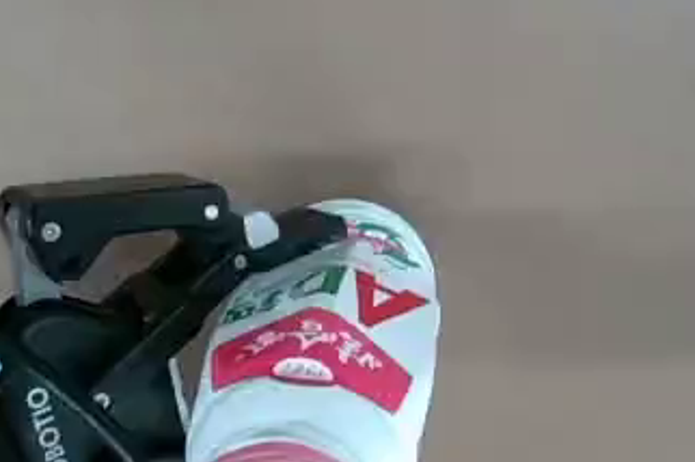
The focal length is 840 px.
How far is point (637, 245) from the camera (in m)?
0.319
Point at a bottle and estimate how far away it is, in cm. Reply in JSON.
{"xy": [314, 393], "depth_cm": 17.5}
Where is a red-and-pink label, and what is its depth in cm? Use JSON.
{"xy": [314, 346], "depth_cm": 18.9}
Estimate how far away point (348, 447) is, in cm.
16.7
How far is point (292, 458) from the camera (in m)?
0.153
